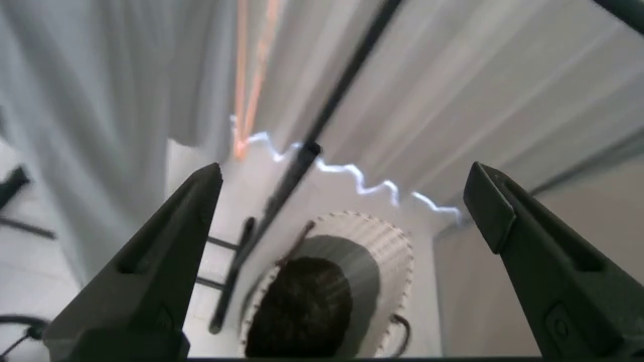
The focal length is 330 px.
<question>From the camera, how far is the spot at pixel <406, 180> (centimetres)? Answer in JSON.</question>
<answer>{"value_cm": 155.7}</answer>
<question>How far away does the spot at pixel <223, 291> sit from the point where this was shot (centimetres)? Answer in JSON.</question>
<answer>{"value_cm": 107.7}</answer>
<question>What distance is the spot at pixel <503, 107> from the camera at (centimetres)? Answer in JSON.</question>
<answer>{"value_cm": 113.6}</answer>
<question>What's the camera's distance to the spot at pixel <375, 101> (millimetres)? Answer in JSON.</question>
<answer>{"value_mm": 1224}</answer>
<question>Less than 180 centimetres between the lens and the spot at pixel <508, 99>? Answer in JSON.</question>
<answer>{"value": true}</answer>
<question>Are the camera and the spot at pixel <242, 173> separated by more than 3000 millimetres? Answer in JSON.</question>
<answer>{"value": false}</answer>
